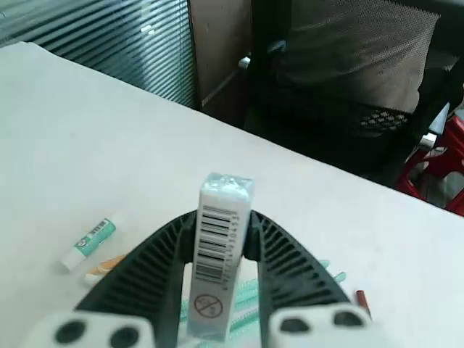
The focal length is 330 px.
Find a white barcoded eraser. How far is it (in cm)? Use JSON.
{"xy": [217, 247], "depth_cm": 12.5}
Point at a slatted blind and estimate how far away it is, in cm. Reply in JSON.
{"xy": [95, 35], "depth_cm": 96.7}
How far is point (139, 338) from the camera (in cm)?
7.2
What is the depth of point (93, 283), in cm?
37.1
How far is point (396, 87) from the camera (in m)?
0.709
